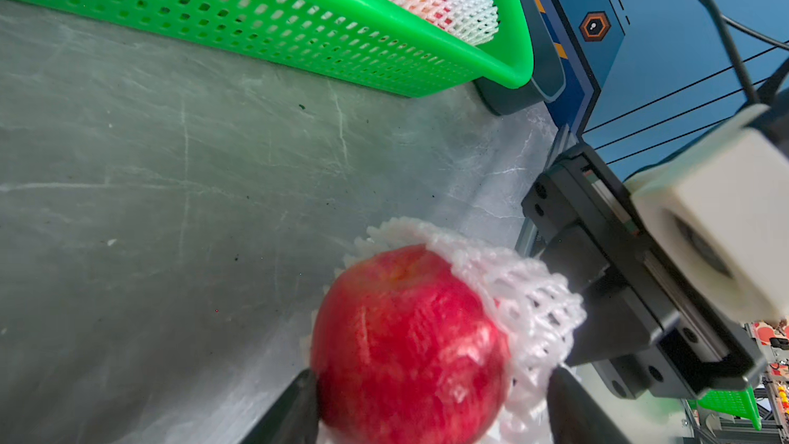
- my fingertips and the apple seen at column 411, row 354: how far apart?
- 0.016 metres.
